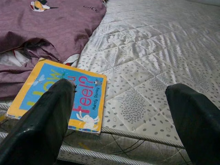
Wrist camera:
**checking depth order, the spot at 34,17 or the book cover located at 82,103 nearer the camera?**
the book cover located at 82,103

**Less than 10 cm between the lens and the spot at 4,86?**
no

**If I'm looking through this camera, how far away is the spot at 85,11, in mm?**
about 699 mm

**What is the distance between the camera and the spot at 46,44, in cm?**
about 39.1 cm

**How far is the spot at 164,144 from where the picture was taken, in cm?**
about 31.5 cm

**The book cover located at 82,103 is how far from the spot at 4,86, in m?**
about 0.181 m

